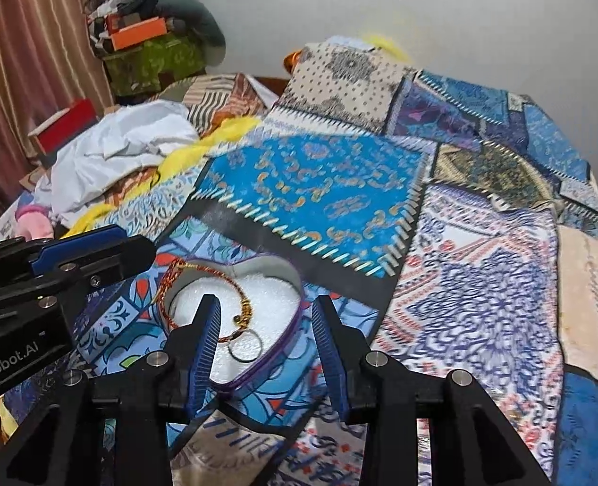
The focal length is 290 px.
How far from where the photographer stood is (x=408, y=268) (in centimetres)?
23.8

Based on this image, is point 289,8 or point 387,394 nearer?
point 387,394

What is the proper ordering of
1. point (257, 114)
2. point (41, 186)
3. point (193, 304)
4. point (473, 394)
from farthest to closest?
point (257, 114)
point (41, 186)
point (193, 304)
point (473, 394)

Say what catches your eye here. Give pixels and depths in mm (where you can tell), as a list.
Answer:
- patchwork bed cover (484, 279): 186 mm
- red-and-gold beaded bracelet (197, 274)
- small silver ring (245, 345)

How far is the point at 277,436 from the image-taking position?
127mm

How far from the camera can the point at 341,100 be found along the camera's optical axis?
0.50 metres

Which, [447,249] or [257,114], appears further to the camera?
[257,114]

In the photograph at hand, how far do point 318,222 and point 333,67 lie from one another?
422 millimetres

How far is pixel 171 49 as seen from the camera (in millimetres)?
1155

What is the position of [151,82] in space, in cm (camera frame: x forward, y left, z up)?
(117.0, 72.4, 81.5)

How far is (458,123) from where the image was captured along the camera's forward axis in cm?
52.0

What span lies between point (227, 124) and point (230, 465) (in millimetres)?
567

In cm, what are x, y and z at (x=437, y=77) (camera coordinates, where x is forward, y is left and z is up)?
(60.1, -37.2, 41.5)

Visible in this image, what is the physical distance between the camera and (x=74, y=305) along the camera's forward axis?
77 mm

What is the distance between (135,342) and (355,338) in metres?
0.17

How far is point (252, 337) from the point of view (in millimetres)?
174

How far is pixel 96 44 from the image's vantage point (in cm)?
101.4

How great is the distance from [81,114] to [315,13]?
3.778ft
